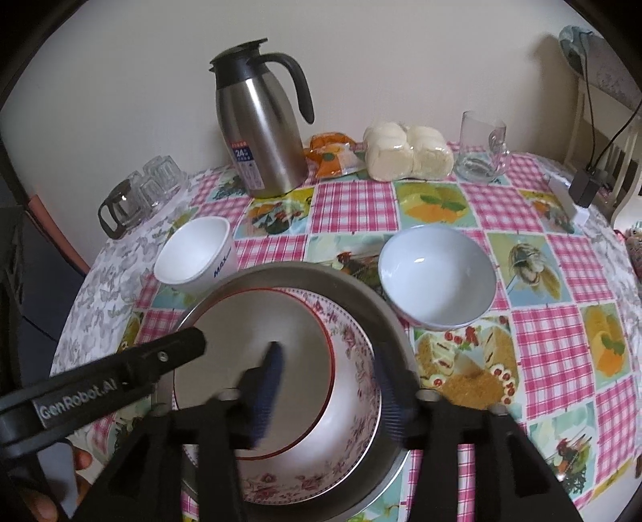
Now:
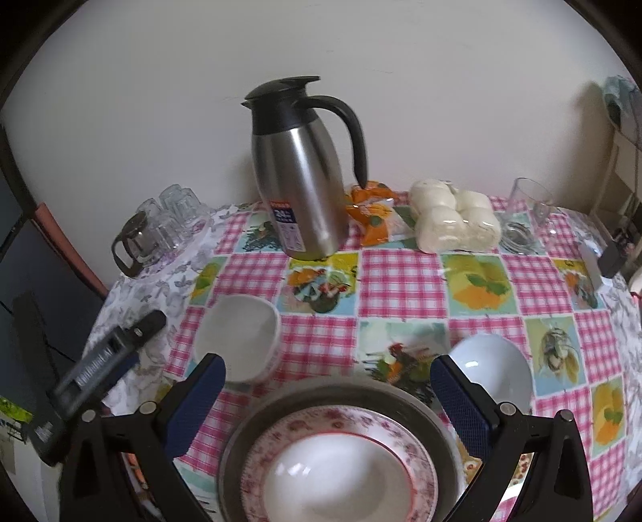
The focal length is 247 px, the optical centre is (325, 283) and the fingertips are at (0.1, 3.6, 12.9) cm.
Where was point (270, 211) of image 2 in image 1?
[232, 154]
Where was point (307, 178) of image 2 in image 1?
[262, 120]
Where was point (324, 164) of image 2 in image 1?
[277, 109]
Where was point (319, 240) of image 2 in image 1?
[276, 175]
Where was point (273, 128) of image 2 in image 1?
[231, 81]
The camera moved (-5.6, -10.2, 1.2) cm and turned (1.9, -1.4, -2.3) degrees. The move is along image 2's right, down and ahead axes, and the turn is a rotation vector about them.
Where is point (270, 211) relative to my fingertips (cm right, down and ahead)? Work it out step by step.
Match in image 1: (232, 154)
Lens distortion: too large to triangulate
Estimated depth ≈ 34.4 cm
Right of the camera ≈ -8.0 cm
Down from the camera ≈ -10.5 cm
Offset = (right, down, depth) - fingertips = (-8.0, -10.5, 34.4) - (0.1, 3.6, 12.9) = (-8.1, -14.1, 21.5) cm
Is that point where the fingertips would close? no
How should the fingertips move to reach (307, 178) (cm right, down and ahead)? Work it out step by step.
Match in image 1: (262, 120)
Lens distortion: too large to triangulate
Estimated depth ≈ 29.7 cm
Right of the camera ≈ -2.3 cm
Down from the camera ≈ -13.5 cm
Offset = (right, down, depth) - fingertips = (-2.3, -13.5, 29.7) - (0.1, 3.6, 12.9) = (-2.4, -17.1, 16.8) cm
Is that point where the fingertips would close? no
